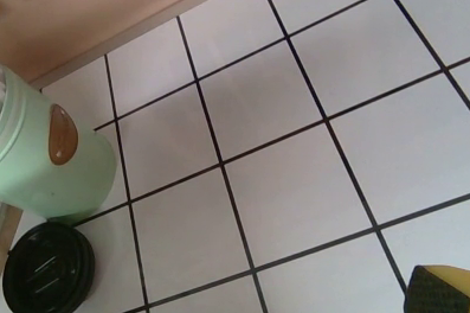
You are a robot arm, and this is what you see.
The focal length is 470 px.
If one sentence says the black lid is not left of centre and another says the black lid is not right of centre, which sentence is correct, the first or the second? The second.
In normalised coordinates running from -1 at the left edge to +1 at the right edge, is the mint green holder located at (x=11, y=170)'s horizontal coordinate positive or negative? Negative.
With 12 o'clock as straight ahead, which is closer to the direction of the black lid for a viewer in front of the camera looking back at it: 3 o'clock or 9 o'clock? 3 o'clock.
